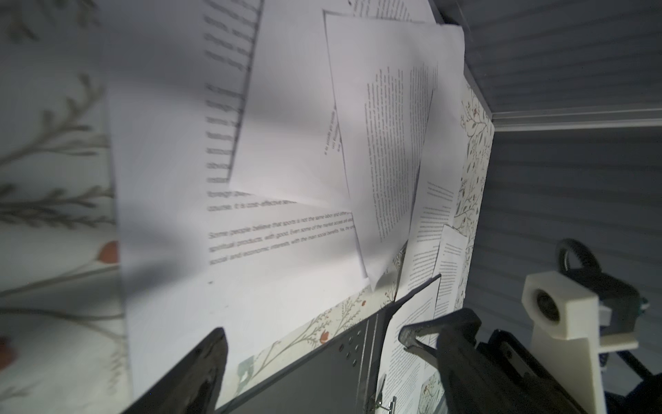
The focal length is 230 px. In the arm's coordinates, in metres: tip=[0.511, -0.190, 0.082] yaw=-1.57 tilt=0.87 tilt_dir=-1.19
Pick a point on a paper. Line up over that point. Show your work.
Paper: at (242, 262)
Spot straight below the gripper: (249, 287)
Gap right in the picture ≈ -0.004 m
Gap up in the picture ≈ 0.016 m
Picture right, in the arm's axes = (cos(yaw), sin(yaw)) = (cos(-1.57), sin(-1.57)) = (0.001, -1.000)
Picture up, in the arm's axes = (-sin(yaw), cos(yaw)) = (1.000, 0.001)
Move = gap right * picture right + gap up * picture up = -0.004 * (0.001, -1.000) + 0.016 * (1.000, 0.001) = (0.016, 0.004) m
Target = tip + move = (0.511, -0.190) + (0.016, 0.004) = (0.527, -0.186) m
Length of the move = sqrt(0.016^2 + 0.004^2) = 0.016 m
Lined up to begin with (within 0.02 m)? 0.016 < 0.02, so yes
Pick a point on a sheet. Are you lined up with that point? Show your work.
Sheet: at (394, 59)
Spot straight below the gripper: (249, 287)
Gap right in the picture ≈ 0.144 m
Gap up in the picture ≈ 0.152 m
Picture right, in the arm's axes = (cos(yaw), sin(yaw)) = (cos(-1.57), sin(-1.57)) = (0.001, -1.000)
Picture up, in the arm's axes = (-sin(yaw), cos(yaw)) = (1.000, 0.001)
Move = gap right * picture right + gap up * picture up = 0.144 * (0.001, -1.000) + 0.152 * (1.000, 0.001) = (0.152, -0.144) m
Target = tip + move = (0.511, -0.190) + (0.152, -0.144) = (0.663, -0.334) m
Length of the move = sqrt(0.152^2 + (-0.144)^2) = 0.209 m
Lined up (within 0.02 m)? 0.209 >= 0.02, so no
